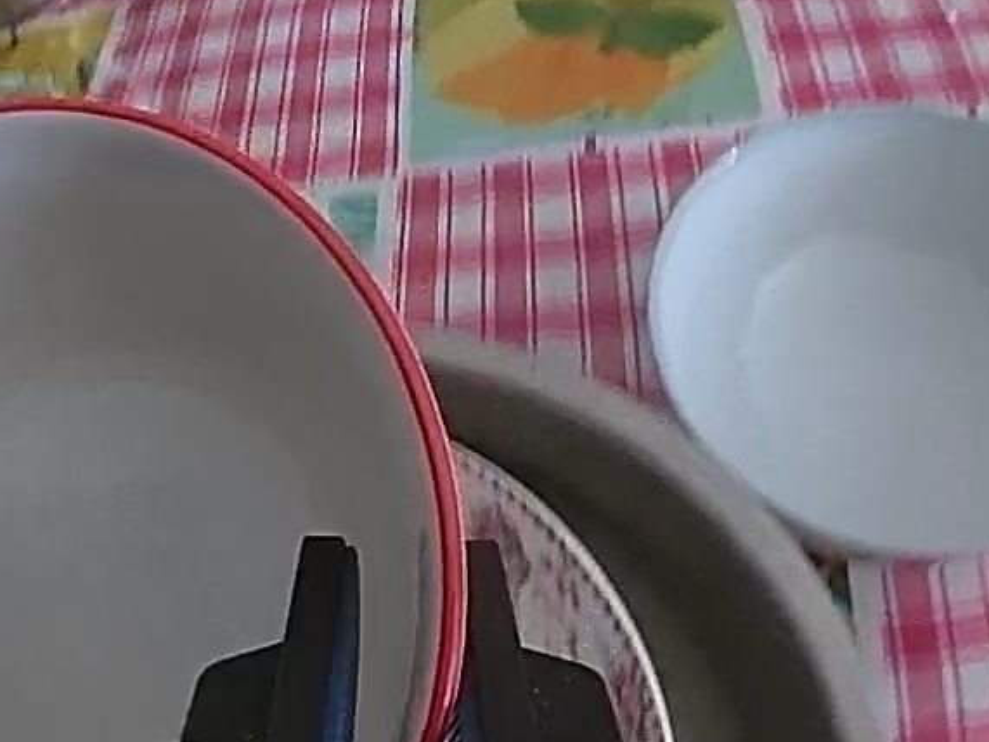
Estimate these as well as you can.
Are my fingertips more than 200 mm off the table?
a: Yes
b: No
b
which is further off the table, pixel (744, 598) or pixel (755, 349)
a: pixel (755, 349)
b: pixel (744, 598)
b
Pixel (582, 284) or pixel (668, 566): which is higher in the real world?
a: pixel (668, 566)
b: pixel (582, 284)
a
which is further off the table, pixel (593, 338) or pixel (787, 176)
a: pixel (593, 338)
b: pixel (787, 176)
b
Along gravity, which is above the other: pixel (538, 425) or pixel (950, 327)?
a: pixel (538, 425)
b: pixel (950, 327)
a
